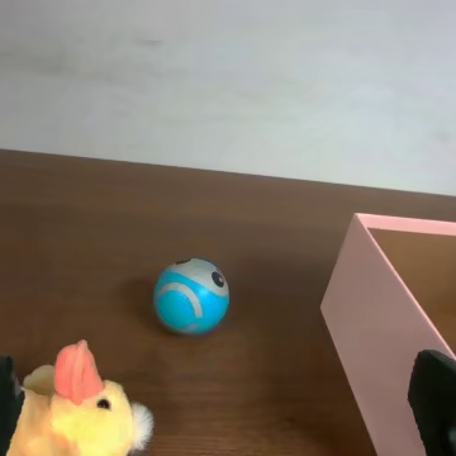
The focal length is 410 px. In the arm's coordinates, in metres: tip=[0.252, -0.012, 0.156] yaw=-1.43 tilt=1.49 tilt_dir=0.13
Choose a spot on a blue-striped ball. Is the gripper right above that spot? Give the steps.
Blue-striped ball: at (190, 295)
Going straight down, the gripper lands: below the image
Gap right in the image ≈ -0.004 m
Gap up in the image ≈ 0.167 m
Image right, in the arm's axes = (cos(yaw), sin(yaw)) = (cos(-1.43), sin(-1.43)) = (0.140, -0.990)
Image up, in the arm's axes = (-sin(yaw), cos(yaw)) = (0.990, 0.140)
Move = gap right * image right + gap up * image up = -0.004 * (0.140, -0.990) + 0.167 * (0.990, 0.140) = (0.165, 0.027) m
New position = tip + move = (0.252, -0.012) + (0.165, 0.027) = (0.417, 0.015) m
Length of the move = sqrt(0.165^2 + 0.027^2) = 0.167 m
Lined up (within 0.02 m)? 0.167 >= 0.02, so no
